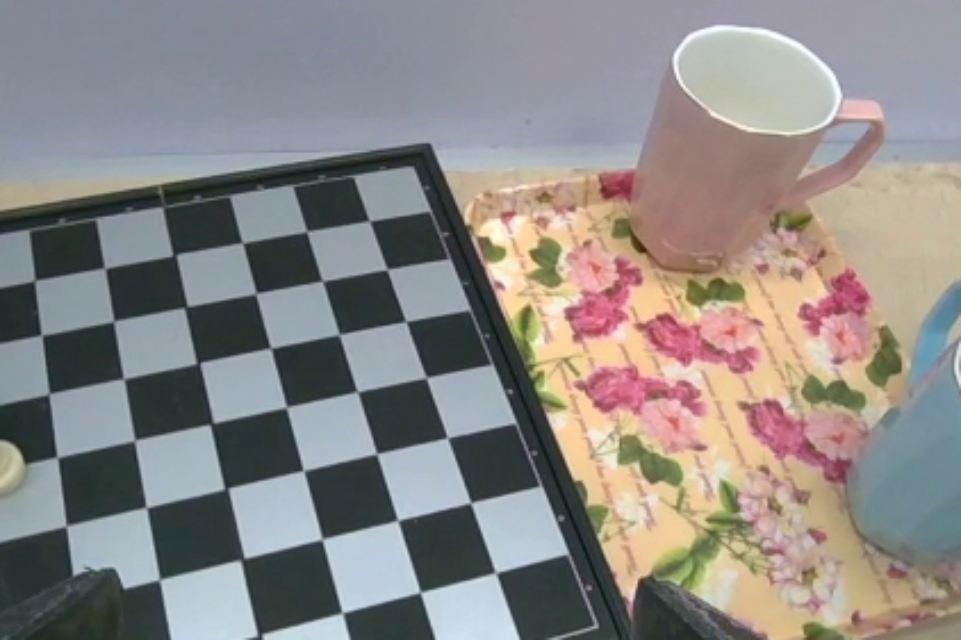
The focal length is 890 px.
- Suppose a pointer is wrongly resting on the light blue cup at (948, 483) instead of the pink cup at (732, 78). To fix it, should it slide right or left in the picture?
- left
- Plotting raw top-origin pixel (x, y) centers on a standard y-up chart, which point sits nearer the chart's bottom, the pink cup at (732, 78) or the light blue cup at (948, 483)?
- the pink cup
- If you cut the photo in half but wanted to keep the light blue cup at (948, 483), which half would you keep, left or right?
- right
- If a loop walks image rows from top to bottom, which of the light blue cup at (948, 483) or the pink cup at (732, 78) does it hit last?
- the light blue cup
